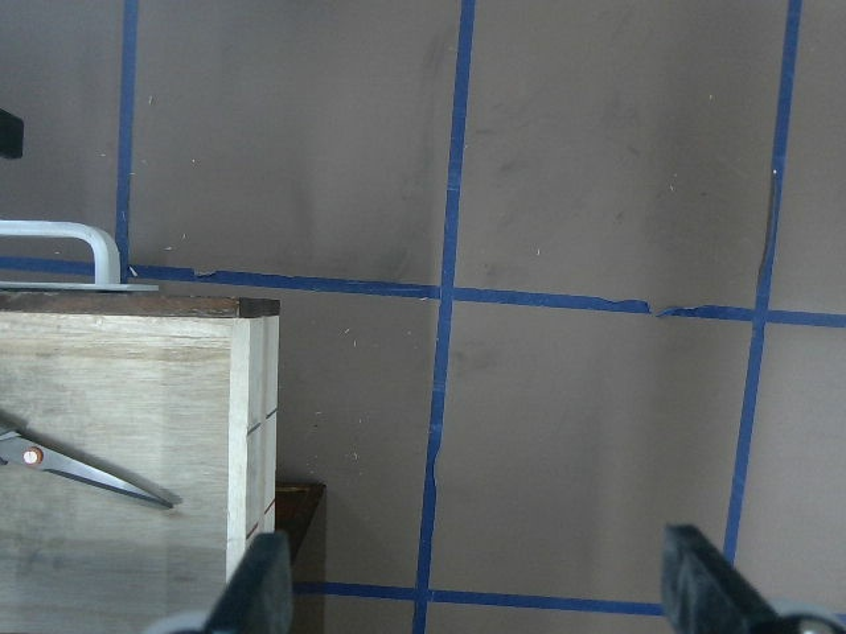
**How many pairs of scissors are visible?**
One pair

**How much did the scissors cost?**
The photo can't show what the scissors cost.

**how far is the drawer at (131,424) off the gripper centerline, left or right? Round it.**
left: 0.18 m

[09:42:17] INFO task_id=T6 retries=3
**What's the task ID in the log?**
T6

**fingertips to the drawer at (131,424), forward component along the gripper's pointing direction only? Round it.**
around 0.19 m

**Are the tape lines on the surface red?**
No, they're blue.

